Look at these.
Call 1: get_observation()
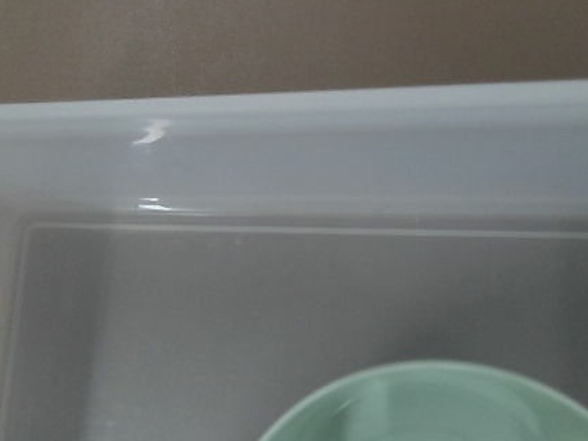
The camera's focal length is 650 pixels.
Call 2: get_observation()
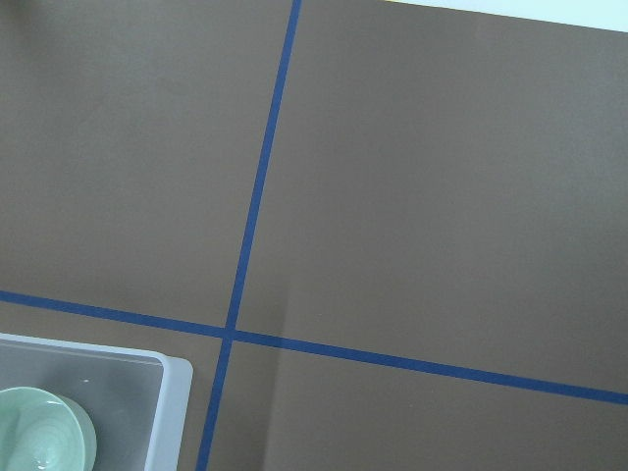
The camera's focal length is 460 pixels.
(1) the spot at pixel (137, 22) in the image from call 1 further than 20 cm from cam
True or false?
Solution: True.
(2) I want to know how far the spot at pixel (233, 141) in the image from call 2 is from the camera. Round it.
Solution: 49 cm.
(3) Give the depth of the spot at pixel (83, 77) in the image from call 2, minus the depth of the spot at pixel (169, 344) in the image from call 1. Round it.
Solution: 26 cm.
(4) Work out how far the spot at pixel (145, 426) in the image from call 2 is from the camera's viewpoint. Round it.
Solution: 42 cm.
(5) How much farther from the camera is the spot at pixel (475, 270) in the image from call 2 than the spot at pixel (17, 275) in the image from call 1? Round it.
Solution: 18 cm.
